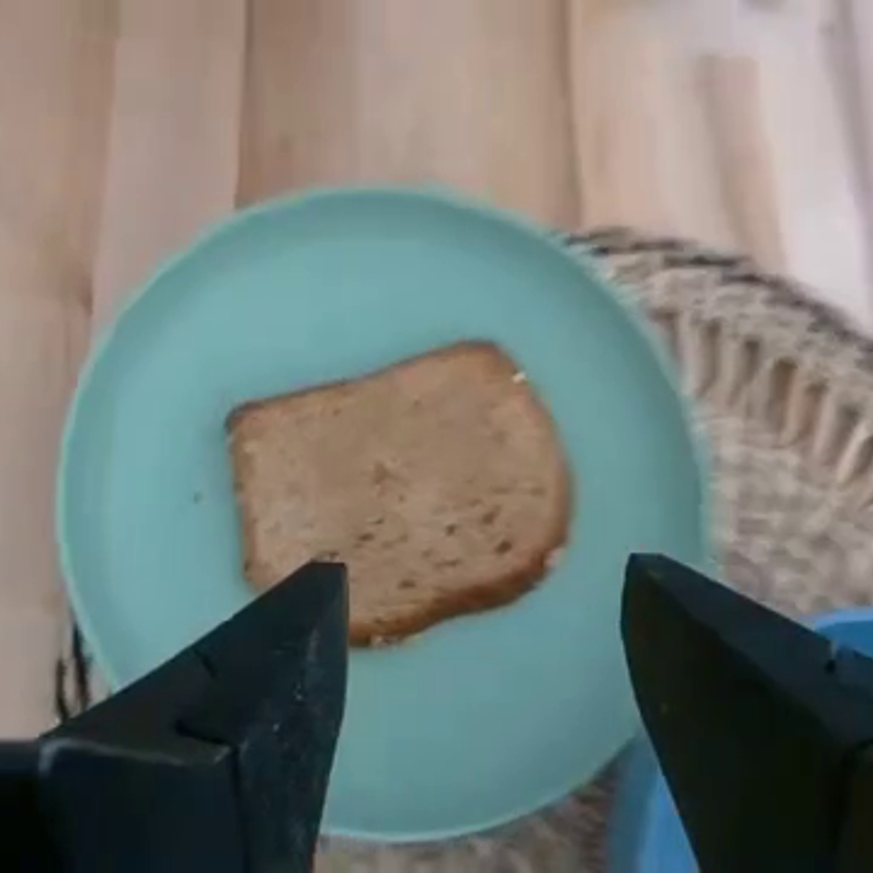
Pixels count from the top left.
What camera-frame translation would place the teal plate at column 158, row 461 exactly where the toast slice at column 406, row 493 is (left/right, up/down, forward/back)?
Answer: 7.1 cm right, then 1.0 cm down, then 1.6 cm forward
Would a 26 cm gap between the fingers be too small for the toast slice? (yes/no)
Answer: no
